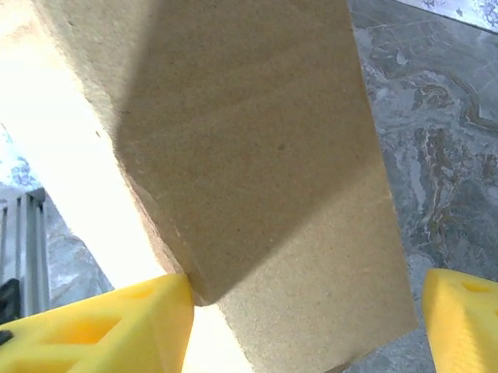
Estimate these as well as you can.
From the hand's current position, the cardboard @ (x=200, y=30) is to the left.
